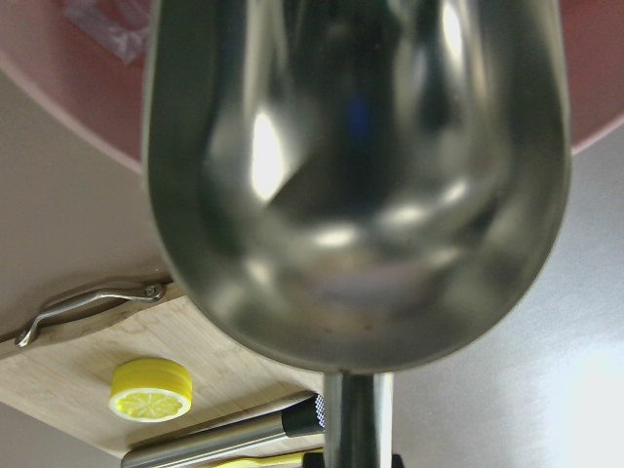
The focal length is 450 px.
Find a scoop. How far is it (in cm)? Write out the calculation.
Location: (358, 160)
Opposite edges: (160, 233), (555, 233)
Size in the image = 555 − 160 = 395 px
Physical size ≈ 9.7 cm
Depth = focal length × physical size ÷ size in the image = 450 × 9.7 ÷ 395 = 11.1 cm
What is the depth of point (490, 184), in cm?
11.0
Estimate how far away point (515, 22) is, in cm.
11.0
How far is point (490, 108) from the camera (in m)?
0.110
